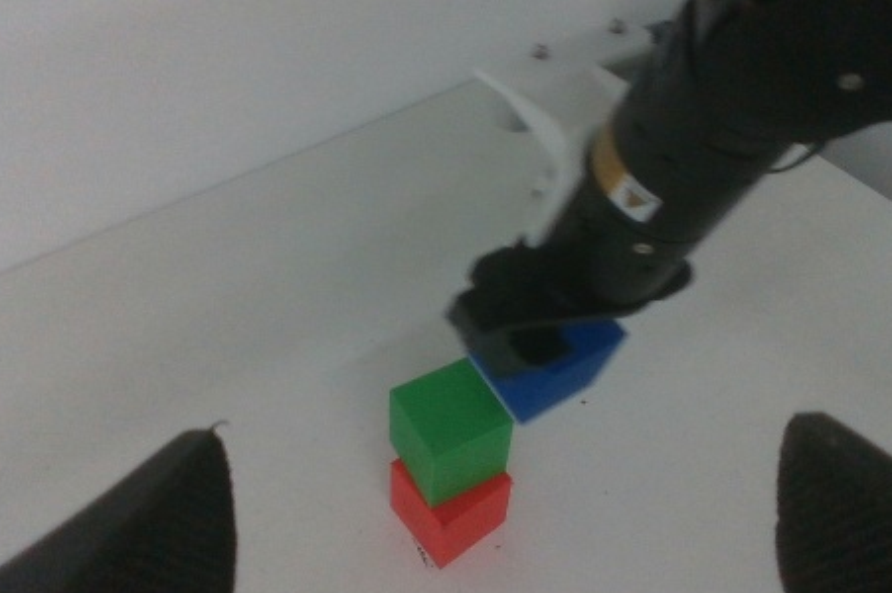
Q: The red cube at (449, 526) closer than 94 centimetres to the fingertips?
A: yep
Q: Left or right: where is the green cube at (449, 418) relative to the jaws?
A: left
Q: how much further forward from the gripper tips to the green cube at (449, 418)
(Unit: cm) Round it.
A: about 31 centimetres
